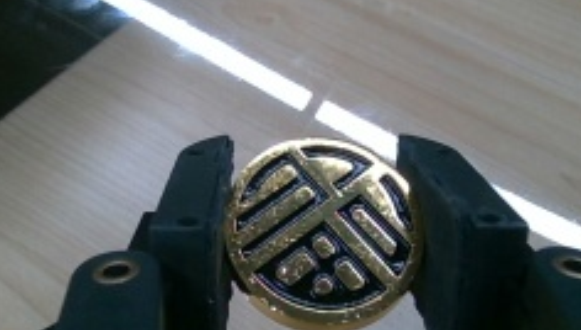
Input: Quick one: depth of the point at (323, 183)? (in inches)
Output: Around 3.7 inches.
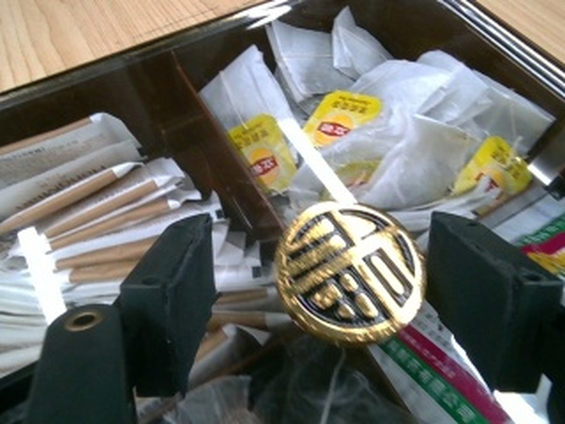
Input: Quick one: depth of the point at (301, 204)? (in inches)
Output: Around 5.5 inches.
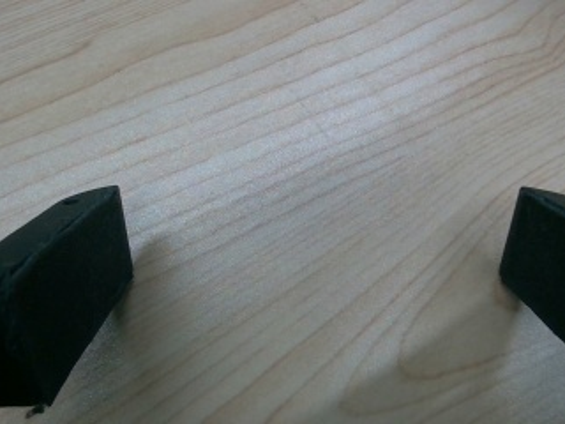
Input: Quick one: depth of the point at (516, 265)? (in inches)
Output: Around 3.2 inches.
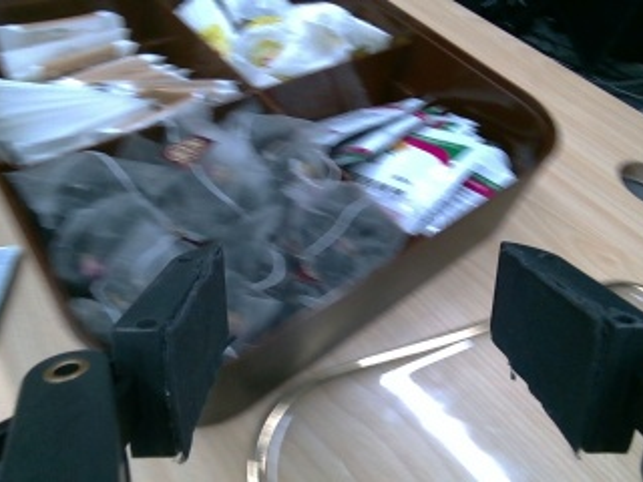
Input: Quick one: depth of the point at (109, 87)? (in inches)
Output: Around 8.6 inches.
